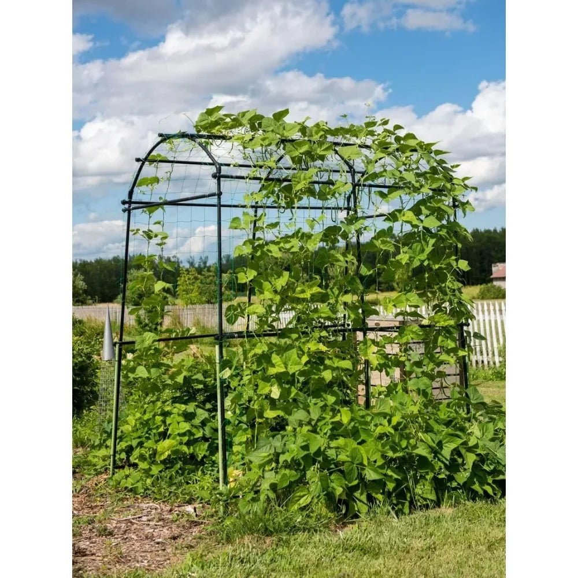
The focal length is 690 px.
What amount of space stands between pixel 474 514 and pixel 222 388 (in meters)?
1.56

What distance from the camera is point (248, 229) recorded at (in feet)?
12.6

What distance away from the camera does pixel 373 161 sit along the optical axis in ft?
13.6

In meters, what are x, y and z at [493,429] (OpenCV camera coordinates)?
(1.24, 0.85, 4.15)

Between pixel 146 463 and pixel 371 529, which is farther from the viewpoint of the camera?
pixel 146 463

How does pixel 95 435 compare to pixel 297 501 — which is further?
pixel 95 435

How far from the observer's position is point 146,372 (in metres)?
4.55

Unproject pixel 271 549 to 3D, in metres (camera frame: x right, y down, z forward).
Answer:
(-0.08, 1.26, 3.30)

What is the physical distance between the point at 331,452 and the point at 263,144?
1752 mm

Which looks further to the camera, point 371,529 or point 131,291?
point 131,291

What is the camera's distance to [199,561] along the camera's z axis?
3201 mm

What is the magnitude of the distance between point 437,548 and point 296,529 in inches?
27.6

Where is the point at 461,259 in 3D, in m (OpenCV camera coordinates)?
(1.09, -0.18, 4.34)

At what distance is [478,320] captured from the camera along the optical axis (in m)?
10.4

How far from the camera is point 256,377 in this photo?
3881mm

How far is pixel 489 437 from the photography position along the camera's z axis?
410 centimetres

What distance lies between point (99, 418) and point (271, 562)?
103 inches

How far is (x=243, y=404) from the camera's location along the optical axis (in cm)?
398

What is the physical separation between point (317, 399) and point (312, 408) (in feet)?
0.30

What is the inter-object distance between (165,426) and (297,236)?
1.70 metres
